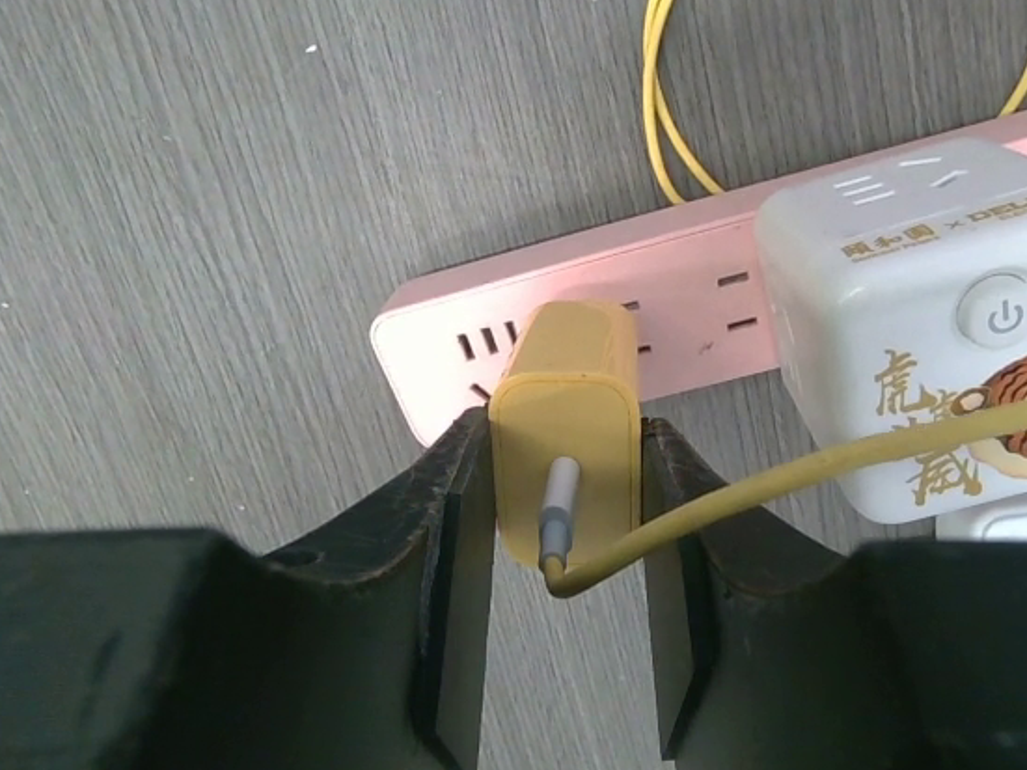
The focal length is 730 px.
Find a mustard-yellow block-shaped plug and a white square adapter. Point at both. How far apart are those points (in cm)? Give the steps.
Mustard-yellow block-shaped plug: at (565, 399), depth ≈ 13.0 cm
White square adapter: at (958, 276), depth ≈ 12.4 cm
Difference in the image plane ≈ 7.1 cm
Depth difference = 13.0 - 12.4 = 0.6 cm
Straight-line distance = sqrt(difference in the image plane^2 + depth difference^2) = sqrt(7.1^2 + 0.6^2) = 7.1 cm
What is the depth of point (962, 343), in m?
0.128
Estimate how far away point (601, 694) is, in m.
0.253
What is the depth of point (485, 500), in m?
0.124
